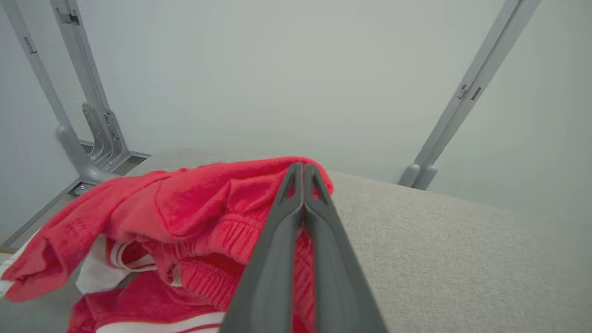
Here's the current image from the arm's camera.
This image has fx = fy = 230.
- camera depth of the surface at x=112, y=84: 47.4 cm
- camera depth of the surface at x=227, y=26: 41.7 cm
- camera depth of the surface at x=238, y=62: 45.3 cm
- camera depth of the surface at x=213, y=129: 54.8 cm
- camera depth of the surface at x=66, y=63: 42.9 cm
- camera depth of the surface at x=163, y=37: 41.1 cm
